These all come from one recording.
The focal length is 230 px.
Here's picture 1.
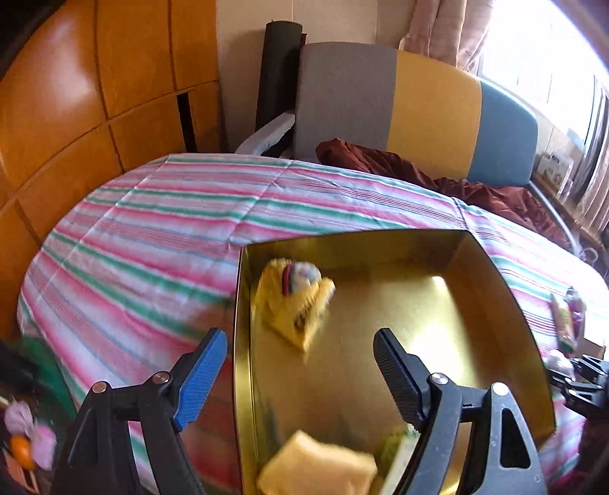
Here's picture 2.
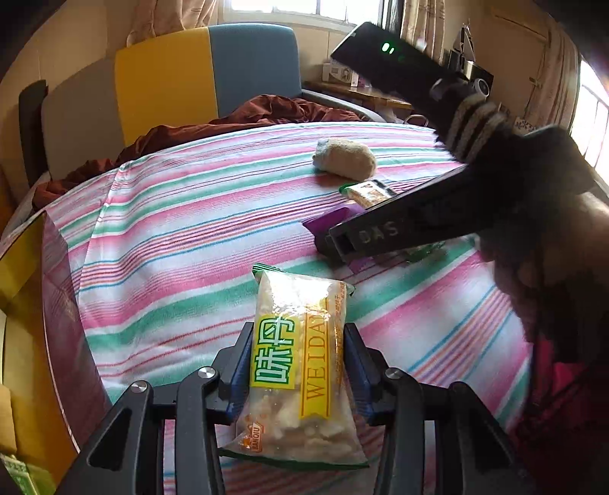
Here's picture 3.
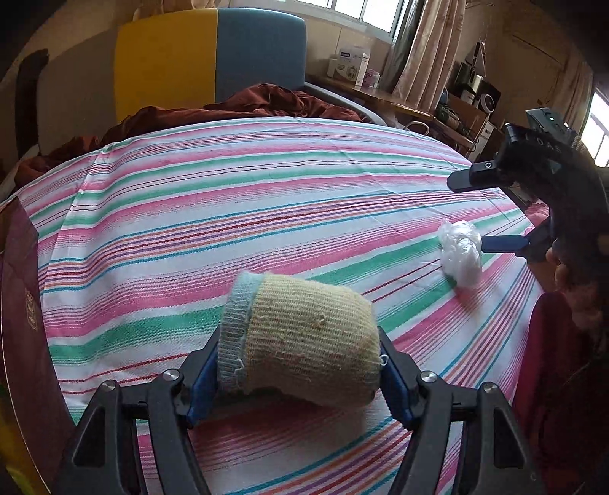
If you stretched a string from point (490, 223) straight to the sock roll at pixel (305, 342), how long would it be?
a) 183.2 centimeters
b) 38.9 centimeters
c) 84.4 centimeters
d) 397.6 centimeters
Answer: b) 38.9 centimeters
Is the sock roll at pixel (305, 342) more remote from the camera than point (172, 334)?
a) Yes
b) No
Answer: b) No
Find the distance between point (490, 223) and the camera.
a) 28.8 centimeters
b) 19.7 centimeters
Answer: a) 28.8 centimeters
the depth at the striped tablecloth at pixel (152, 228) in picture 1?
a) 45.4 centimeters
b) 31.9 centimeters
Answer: b) 31.9 centimeters
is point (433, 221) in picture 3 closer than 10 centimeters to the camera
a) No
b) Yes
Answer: a) No
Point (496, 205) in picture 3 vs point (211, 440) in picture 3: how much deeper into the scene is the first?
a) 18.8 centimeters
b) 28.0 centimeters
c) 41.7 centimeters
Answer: b) 28.0 centimeters
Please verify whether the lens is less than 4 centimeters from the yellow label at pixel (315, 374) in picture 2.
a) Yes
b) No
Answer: b) No
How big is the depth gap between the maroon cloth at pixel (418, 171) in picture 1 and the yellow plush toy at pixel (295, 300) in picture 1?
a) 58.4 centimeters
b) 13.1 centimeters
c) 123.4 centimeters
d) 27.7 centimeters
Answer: d) 27.7 centimeters
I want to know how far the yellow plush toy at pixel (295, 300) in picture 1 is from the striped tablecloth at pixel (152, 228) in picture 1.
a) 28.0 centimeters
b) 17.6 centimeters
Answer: a) 28.0 centimeters
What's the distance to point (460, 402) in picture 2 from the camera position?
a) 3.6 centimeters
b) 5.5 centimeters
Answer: b) 5.5 centimeters
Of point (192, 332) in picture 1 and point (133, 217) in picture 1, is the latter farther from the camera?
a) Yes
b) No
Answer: a) Yes
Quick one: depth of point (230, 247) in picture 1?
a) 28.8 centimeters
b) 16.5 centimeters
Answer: a) 28.8 centimeters
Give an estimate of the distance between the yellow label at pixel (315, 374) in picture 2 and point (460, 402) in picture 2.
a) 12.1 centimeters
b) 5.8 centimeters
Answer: b) 5.8 centimeters
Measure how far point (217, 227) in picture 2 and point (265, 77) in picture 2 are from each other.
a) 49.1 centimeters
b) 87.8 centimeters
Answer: b) 87.8 centimeters
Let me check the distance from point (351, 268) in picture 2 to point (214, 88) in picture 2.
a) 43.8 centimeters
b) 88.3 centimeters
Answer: b) 88.3 centimeters
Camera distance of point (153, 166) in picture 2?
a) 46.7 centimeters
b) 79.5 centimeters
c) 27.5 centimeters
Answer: c) 27.5 centimeters
